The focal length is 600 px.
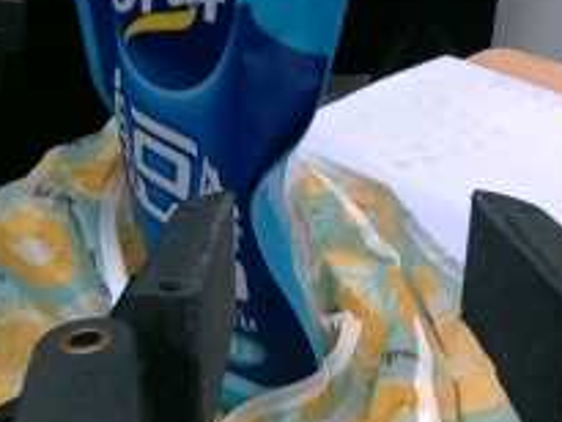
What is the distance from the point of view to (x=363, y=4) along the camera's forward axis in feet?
4.872

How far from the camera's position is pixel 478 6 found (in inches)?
57.27

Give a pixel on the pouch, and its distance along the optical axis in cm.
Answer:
(201, 50), 16.8 cm

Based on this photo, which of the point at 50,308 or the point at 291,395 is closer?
the point at 291,395

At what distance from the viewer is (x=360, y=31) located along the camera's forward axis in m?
1.526

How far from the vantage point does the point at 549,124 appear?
47.0 cm

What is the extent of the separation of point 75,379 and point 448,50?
153.7cm

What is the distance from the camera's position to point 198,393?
7.5 cm

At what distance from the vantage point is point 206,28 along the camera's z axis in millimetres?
164

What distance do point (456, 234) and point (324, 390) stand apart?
0.699 feet

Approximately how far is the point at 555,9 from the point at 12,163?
4.558 ft

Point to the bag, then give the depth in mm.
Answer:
(365, 406), 186 mm

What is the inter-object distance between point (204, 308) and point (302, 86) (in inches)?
3.03

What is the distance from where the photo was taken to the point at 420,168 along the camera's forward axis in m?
0.438

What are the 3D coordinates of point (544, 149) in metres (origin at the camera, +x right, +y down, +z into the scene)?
(0.199, -0.047, 0.441)

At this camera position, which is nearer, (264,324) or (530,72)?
(264,324)

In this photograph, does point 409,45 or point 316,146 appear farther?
point 409,45

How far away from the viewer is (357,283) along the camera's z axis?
23.5cm

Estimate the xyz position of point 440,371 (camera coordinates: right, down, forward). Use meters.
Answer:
(0.055, 0.055, 0.204)
